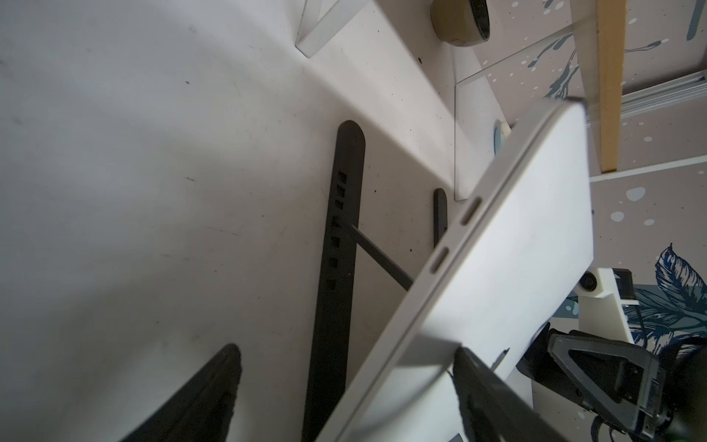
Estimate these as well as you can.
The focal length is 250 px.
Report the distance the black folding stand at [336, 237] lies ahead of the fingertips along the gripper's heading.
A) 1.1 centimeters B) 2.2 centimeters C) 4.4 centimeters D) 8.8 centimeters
D) 8.8 centimeters
